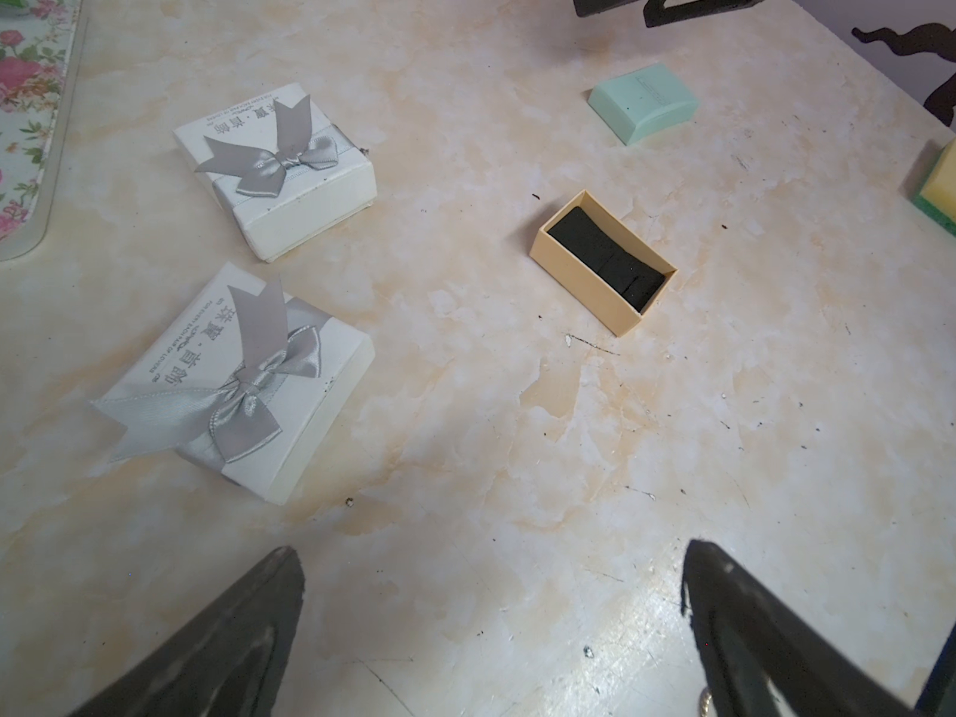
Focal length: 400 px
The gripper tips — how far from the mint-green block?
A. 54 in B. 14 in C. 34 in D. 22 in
B. 14 in
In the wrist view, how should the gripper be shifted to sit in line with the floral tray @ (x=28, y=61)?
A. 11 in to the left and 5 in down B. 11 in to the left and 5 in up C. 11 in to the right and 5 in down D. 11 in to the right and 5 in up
B. 11 in to the left and 5 in up
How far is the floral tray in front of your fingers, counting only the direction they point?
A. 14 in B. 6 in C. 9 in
C. 9 in
